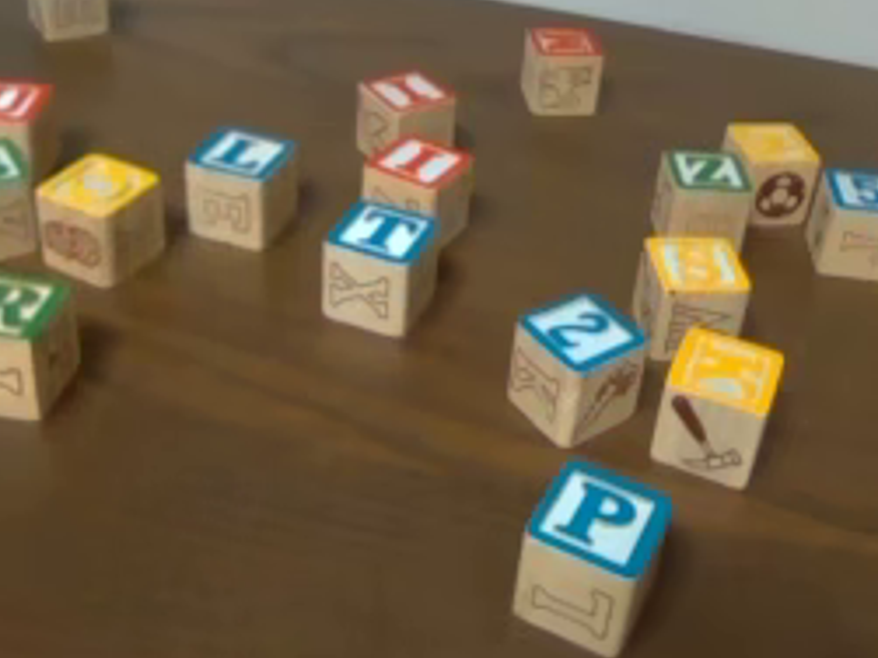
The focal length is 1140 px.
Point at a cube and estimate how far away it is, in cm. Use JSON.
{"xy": [596, 526], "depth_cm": 27.6}
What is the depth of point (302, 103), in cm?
50.7
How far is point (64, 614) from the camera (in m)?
0.28
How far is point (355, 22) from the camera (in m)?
0.58
